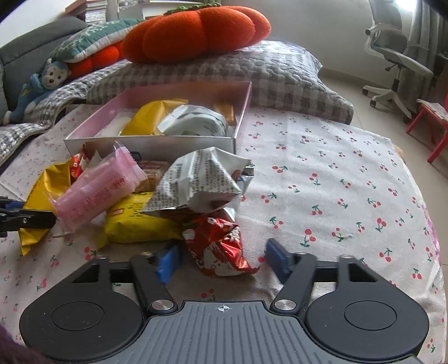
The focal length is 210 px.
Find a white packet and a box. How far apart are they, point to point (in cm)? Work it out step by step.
White packet: pixel (187, 119), depth ≈ 20.5 cm
Box: pixel (167, 148), depth ≈ 21.1 cm
Gap in the image plane ≈ 3.7 cm
Depth gap = 21.1 - 20.5 = 0.6 cm
Distance = √(gap in the image plane² + depth gap²) = √(3.7² + 0.6²) = 3.7 cm
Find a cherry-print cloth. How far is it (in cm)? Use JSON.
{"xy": [332, 190], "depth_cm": 20.2}
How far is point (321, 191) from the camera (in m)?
0.20
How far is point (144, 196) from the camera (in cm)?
17.5
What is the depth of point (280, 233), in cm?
17.1
